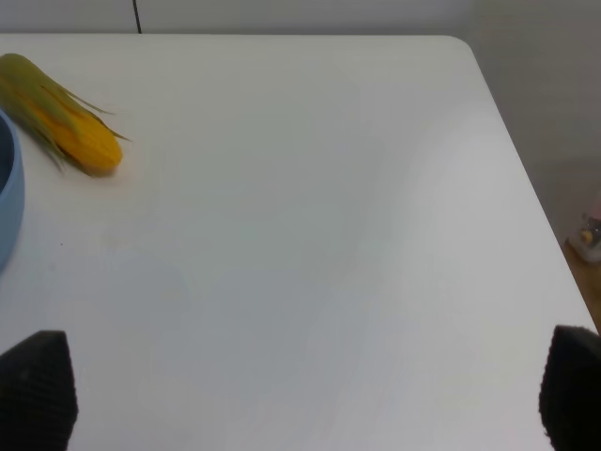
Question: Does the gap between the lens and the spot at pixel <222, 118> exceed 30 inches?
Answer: no

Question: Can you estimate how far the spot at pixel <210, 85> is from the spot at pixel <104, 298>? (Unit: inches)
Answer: 11.0

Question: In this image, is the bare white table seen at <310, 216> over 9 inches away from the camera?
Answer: yes

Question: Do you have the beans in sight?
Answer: no

